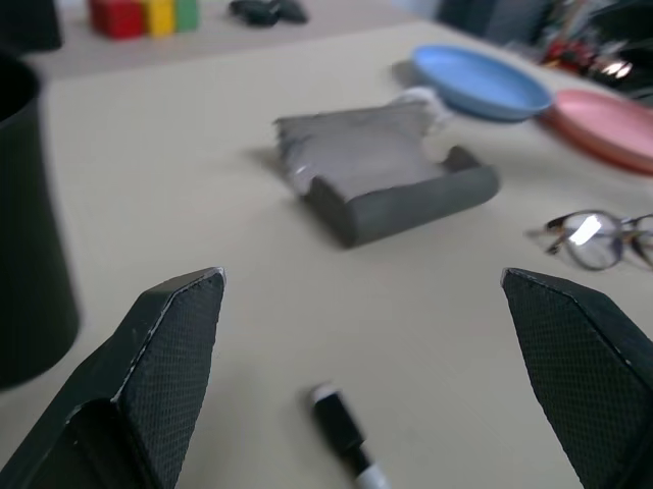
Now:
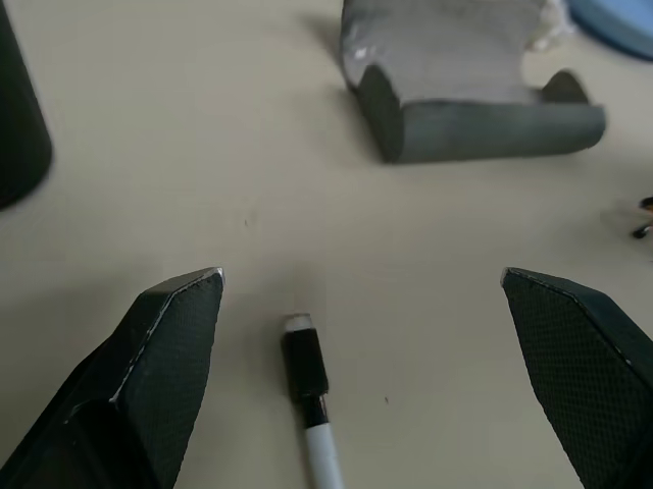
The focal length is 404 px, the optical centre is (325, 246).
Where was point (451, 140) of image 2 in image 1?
[392, 218]
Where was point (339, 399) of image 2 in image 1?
[374, 445]
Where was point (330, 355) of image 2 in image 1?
[355, 411]
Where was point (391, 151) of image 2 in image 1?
[348, 238]
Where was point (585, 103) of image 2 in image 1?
[478, 166]
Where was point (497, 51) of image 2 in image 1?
[402, 143]
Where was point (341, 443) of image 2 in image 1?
[388, 481]
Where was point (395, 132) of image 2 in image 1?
[349, 223]
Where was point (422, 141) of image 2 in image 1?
[371, 224]
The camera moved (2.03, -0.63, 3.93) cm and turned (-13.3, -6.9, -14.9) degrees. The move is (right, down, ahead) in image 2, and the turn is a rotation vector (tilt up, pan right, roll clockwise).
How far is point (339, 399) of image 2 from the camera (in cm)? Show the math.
Match in image 1: (374, 445)
Lens distortion: small
Corrected for the turn = (374, 445) rotated by (13.3, 6.9, 14.9) degrees = (380, 353)
Disparity in y = 353 - 399 = -46 px
Pixels from centre = 353 - 246 = 107 px
Depth = (focal length · move down - pixels from centre · move ahead) / disparity = (404 · (-0.63) - 107 · 3.93) / (-46) = (-254.52 - 420.51) / (-46) = -675.03 / (-46) = 14.7 cm
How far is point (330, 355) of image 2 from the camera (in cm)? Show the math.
Match in image 1: (355, 411)
Lens distortion: small
Corrected for the turn = (355, 411) rotated by (13.3, 6.9, 14.9) degrees = (371, 319)
Disparity in x = 371 - 330 = 41 px
Pixels from centre = 371 - 325 = 46 px
Depth = (focal length · move right - pixels from centre · move ahead) / disparity = (404 · 2.03 - 46 · 3.93) / 41 = (820.12 - 180.78) / 41 = 639.34 / 41 = 15.6 cm
